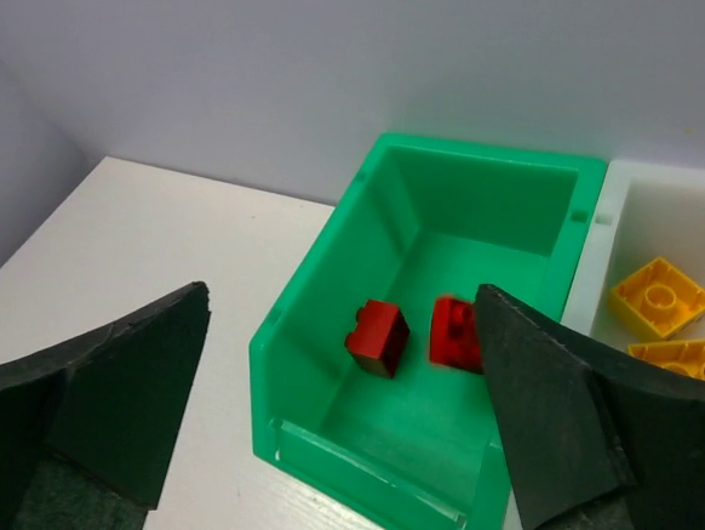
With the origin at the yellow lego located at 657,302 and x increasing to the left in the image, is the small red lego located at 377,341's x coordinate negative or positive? positive
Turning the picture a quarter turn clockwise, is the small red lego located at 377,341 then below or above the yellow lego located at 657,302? above
